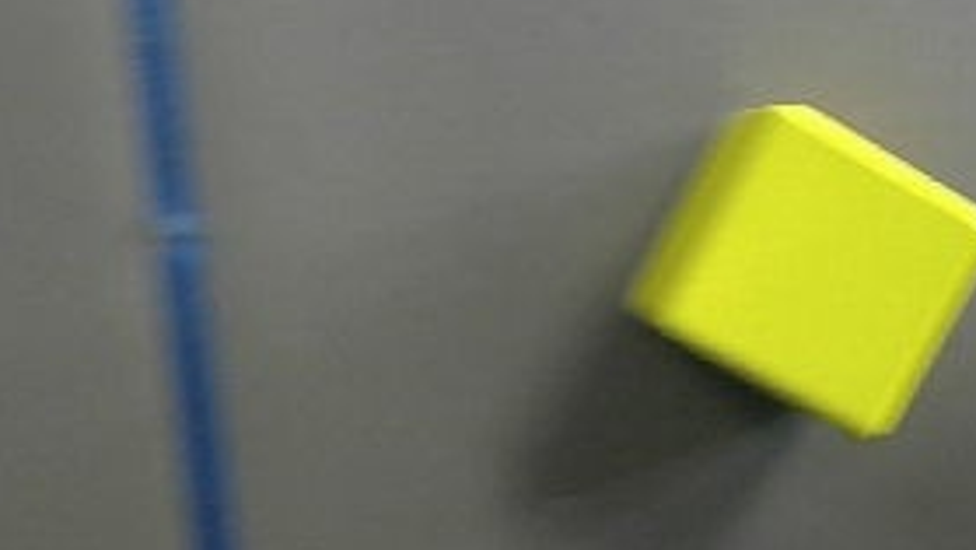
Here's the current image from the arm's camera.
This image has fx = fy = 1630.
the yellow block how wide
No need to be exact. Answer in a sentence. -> The width of the yellow block is 5cm.
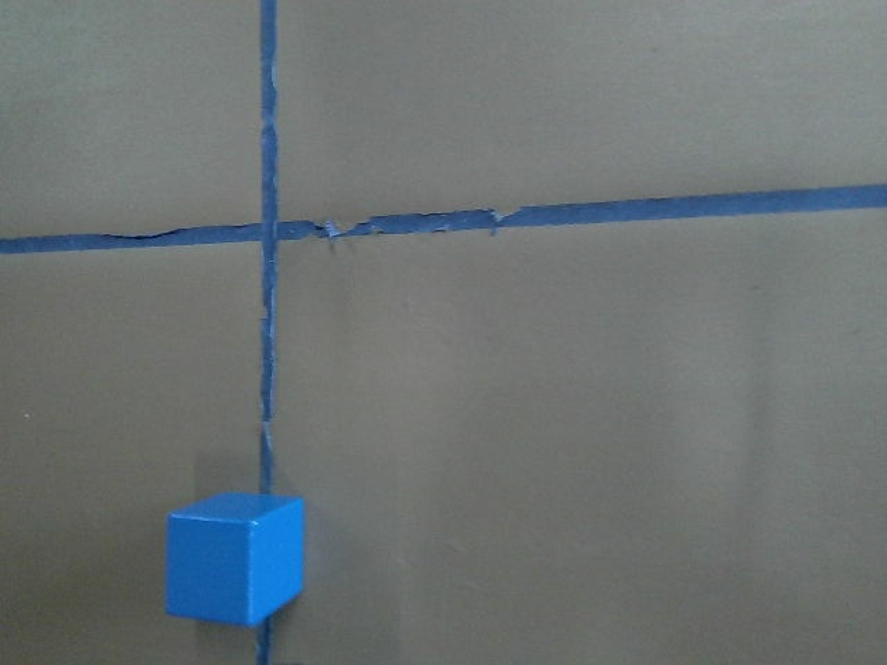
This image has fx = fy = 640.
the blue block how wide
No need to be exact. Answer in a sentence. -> The width of the blue block is 7cm.
